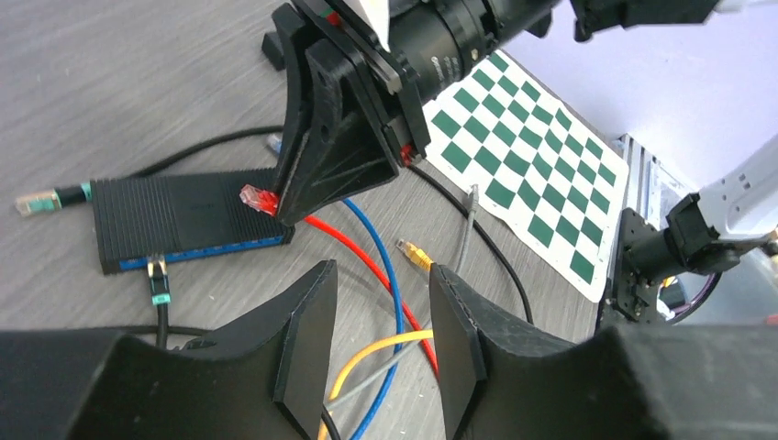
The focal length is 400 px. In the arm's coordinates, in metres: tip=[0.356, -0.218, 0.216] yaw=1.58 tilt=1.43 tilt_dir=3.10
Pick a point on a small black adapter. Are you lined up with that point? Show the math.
Small black adapter: at (179, 217)
Spot straight below the gripper: (283, 370)
Offset right in the image ~ -0.099 m
Offset up in the image ~ 0.098 m
Image right, in the arm's axes = (cos(yaw), sin(yaw)) = (cos(1.58), sin(1.58)) = (-0.009, 1.000)
Image up, in the arm's axes = (-sin(yaw), cos(yaw)) = (-1.000, -0.009)
Move = offset right * image right + offset up * image up = -0.099 * (-0.009, 1.000) + 0.098 * (-1.000, -0.009) = (-0.097, -0.100) m
New position = tip + move = (0.356, -0.218) + (-0.097, -0.100) = (0.259, -0.318) m
Length of the move = sqrt((-0.097)**2 + (-0.100)**2) = 0.139 m
Lined up (within 0.02 m)? 0.139 >= 0.02, so no
